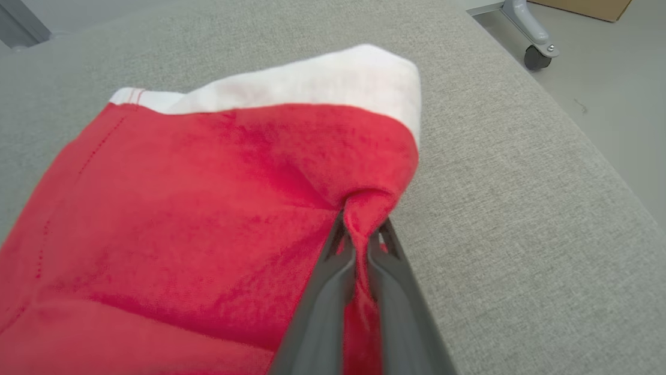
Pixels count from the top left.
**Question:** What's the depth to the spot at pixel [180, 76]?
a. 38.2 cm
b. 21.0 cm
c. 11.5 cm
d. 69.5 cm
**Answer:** b

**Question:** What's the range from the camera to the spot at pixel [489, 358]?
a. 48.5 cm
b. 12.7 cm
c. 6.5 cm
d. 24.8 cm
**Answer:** b

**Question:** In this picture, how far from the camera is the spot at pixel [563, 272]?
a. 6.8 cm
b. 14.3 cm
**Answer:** b

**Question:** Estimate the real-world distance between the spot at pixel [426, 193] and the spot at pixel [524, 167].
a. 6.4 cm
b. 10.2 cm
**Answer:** a

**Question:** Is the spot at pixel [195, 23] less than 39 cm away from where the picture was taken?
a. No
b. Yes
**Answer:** b

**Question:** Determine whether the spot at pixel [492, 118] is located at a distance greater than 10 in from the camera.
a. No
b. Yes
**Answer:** a

